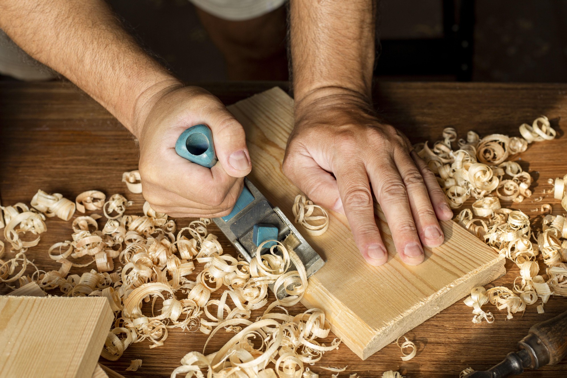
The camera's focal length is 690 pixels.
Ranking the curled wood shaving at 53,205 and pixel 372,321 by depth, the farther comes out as the curled wood shaving at 53,205.
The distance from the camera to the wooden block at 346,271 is 0.605 metres.
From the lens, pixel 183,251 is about 0.649 metres away.
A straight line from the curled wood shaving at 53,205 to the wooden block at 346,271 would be 0.309 metres long.
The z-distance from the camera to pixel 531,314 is 0.600 metres.
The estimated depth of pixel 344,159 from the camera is 0.646 metres.
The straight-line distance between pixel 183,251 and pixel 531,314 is 0.318 metres.
